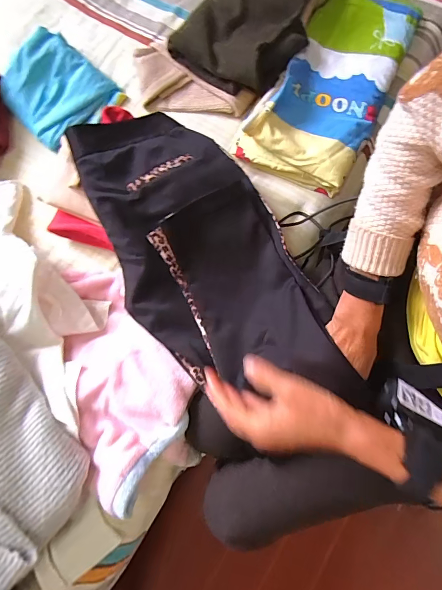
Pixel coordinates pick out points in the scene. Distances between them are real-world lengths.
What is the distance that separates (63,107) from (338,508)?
71.7 centimetres

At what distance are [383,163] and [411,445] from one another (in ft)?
0.853

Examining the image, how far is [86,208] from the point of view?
547 mm

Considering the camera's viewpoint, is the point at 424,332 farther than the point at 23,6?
No

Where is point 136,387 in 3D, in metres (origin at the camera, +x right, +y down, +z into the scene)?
(-0.107, 0.117, 0.482)

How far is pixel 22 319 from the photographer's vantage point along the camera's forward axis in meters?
0.508

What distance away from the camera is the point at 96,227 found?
1.799 feet

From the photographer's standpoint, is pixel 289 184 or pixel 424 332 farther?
pixel 289 184

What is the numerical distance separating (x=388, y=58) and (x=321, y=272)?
1.230 feet

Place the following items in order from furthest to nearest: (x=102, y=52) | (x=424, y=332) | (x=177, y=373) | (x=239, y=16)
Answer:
(x=102, y=52), (x=239, y=16), (x=177, y=373), (x=424, y=332)

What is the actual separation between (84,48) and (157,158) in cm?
32.0

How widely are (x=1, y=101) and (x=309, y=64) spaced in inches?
20.72

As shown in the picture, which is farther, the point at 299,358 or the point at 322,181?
the point at 322,181

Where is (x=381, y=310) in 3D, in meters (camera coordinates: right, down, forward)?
(0.180, 0.016, 0.374)

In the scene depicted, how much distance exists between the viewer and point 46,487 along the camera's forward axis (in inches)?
18.13

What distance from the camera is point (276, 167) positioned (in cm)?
52.2

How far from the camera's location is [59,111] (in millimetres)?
590

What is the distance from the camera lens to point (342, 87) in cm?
52.9

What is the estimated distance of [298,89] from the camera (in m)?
0.540

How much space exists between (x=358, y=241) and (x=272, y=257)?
0.137 metres

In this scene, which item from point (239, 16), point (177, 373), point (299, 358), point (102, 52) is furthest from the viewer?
point (102, 52)

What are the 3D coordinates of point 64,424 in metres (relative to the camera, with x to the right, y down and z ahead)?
(-0.192, 0.159, 0.481)

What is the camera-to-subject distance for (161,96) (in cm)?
58.4
